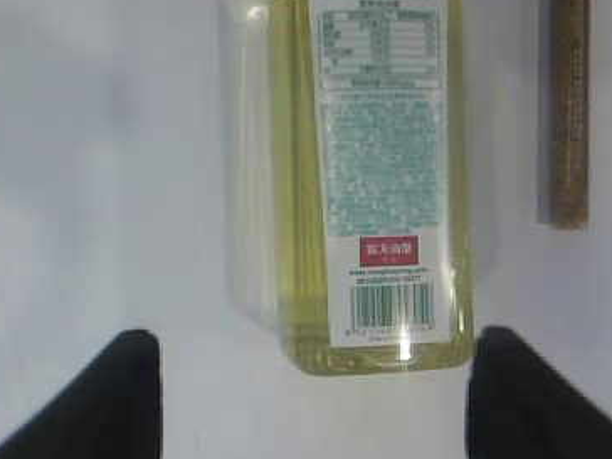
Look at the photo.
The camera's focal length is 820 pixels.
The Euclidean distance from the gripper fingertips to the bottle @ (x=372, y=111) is 5.3 in.
